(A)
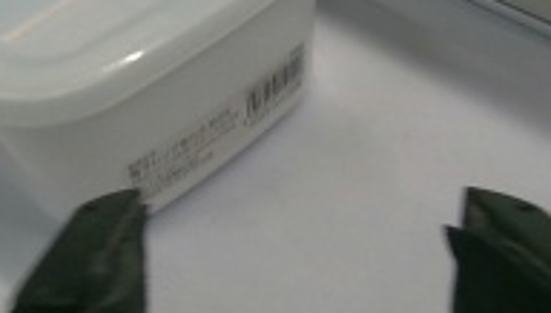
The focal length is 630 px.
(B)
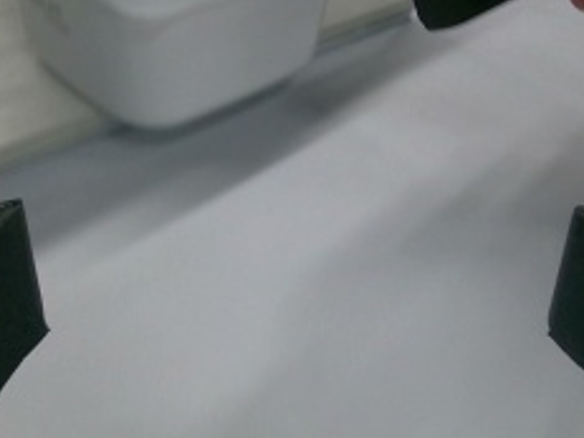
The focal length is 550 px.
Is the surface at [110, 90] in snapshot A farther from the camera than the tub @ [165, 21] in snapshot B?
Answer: nope
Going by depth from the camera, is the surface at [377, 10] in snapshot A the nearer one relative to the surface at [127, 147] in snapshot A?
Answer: nope
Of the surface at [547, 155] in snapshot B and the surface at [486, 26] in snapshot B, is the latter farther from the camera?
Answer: yep
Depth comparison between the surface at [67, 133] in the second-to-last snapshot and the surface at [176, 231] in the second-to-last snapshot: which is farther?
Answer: the surface at [176, 231] in the second-to-last snapshot
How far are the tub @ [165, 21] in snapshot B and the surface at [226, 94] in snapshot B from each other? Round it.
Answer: 2 inches
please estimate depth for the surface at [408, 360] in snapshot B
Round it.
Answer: 7 inches
